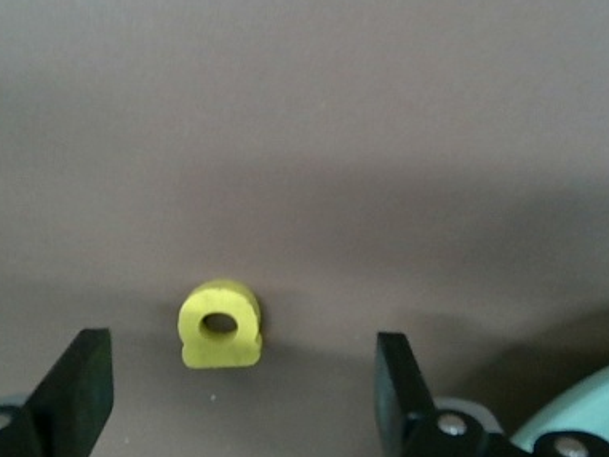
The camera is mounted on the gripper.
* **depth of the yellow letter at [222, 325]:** 19 cm.
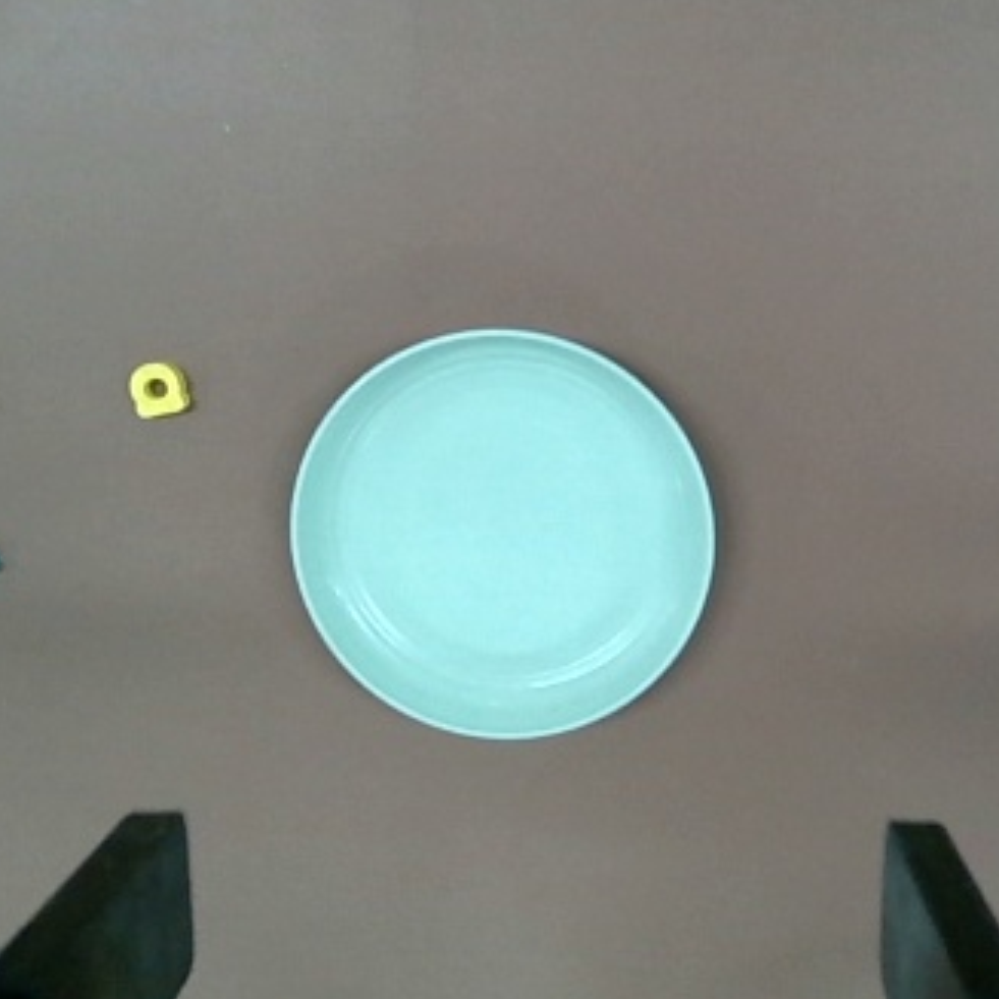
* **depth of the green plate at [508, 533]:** 57 cm.
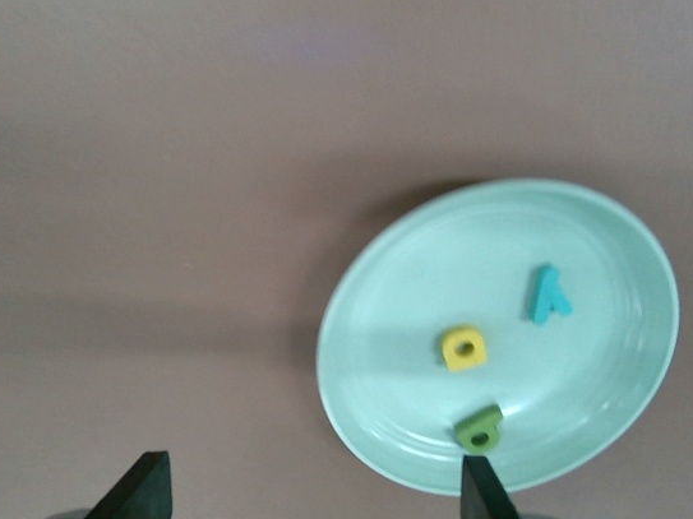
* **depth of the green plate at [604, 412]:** 30 cm.
